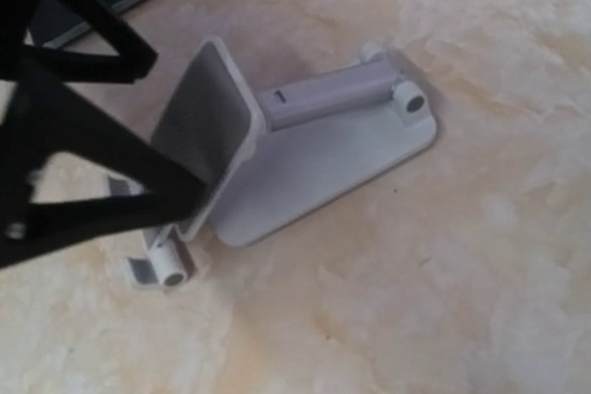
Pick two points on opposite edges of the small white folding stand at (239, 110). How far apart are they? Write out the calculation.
Real span ≈ 8.6 cm
Edges: (203, 45), (298, 217)
Span in pixels = sqrt((298 - 203)^2 + (217 - 45)^2) = 196 px
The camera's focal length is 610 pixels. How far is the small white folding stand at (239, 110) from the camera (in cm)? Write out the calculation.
Depth = focal length * real span / span in pixels = 610 * 8.6 / 196 = 26.8 cm
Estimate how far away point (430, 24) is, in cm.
32.3
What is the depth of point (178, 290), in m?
0.262
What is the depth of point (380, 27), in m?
0.332
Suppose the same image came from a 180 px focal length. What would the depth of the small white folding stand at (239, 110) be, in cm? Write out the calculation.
Depth = focal length * real span / span in pixels = 180 * 8.6 / 196 = 7.9 cm
